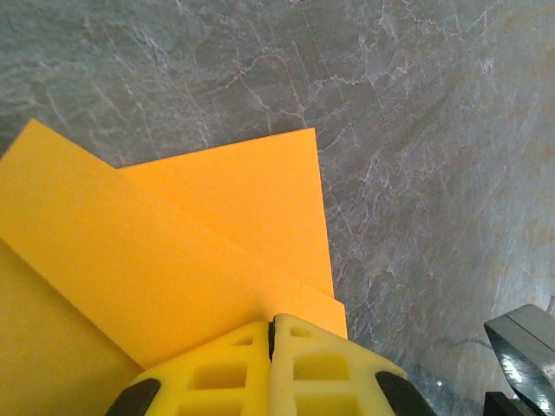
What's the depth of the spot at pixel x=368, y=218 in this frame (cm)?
About 13.3 cm.
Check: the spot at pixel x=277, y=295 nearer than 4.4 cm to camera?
Nope.
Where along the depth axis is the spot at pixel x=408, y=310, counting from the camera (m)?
About 0.164 m.
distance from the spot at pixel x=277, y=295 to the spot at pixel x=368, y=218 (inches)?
About 2.2 in.
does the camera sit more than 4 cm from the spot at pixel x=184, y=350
Yep.
